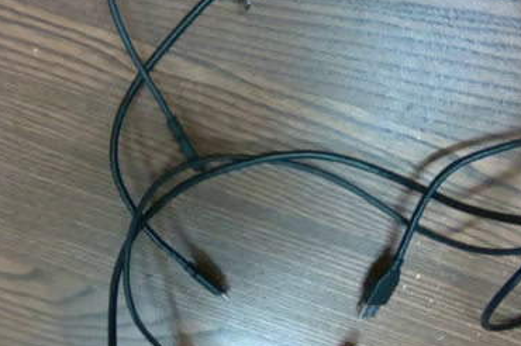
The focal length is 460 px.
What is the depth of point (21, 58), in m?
0.275
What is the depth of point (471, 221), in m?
0.282
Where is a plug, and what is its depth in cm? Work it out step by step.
Position in the image: (379, 290)
Opposite edges: (359, 314), (400, 268)
Size in the image = √((400 − 359)² + (314 − 268)²) = 62 px
Physical size ≈ 4.2 cm
Depth = focal length × physical size / size in the image = 460 × 4.2 / 62 = 31.2 cm
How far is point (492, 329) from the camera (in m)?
0.293
